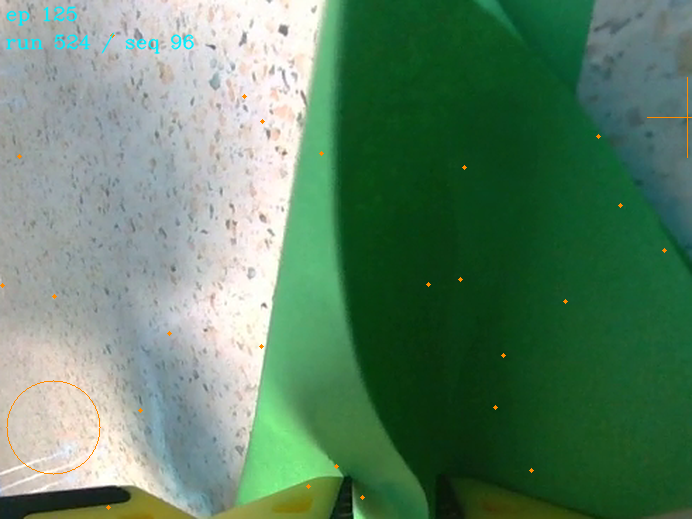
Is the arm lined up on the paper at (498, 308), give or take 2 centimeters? no
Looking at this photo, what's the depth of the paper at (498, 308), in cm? 7.7 centimeters
